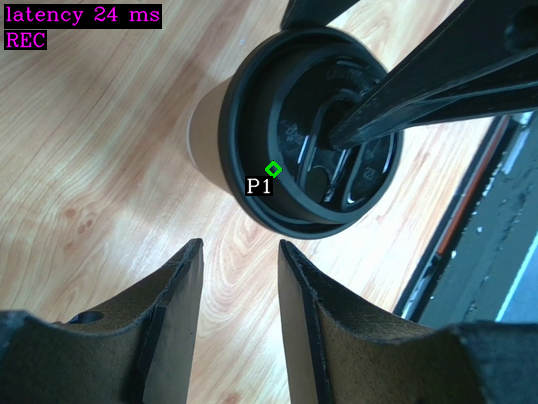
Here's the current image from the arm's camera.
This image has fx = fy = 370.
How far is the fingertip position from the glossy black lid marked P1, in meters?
About 0.04 meters
